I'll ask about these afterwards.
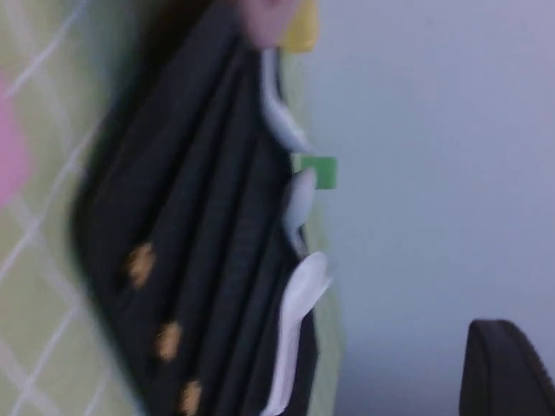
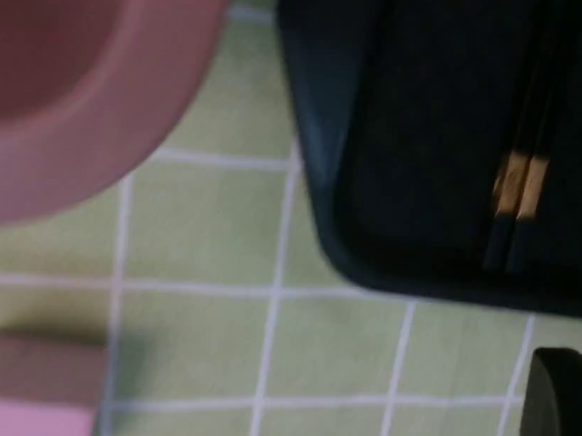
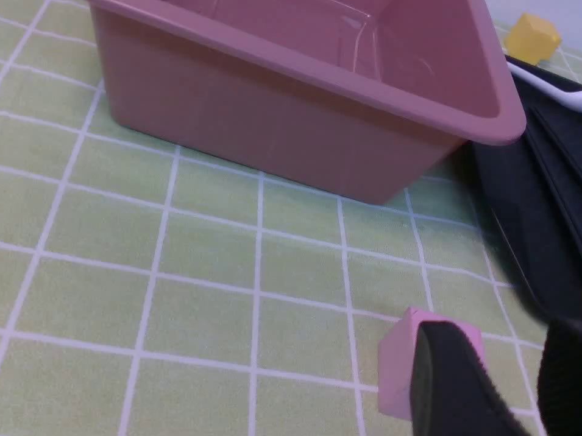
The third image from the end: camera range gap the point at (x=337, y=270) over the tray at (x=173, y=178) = 0.451 metres
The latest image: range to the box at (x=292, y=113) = 0.271 metres
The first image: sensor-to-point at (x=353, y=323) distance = 0.894 metres
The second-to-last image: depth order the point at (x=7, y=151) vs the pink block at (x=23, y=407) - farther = the pink block at (x=23, y=407)
